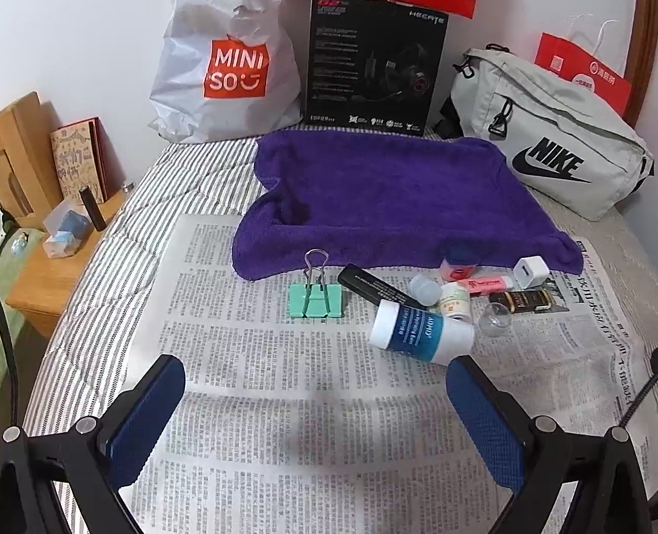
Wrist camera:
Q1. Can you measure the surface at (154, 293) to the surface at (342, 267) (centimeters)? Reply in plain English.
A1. Roughly 17.3 cm in a straight line.

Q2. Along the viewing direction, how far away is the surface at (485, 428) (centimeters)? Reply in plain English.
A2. Close to 7.7 cm.

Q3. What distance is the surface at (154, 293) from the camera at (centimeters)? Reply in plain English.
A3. I'd estimate 24.6 cm.

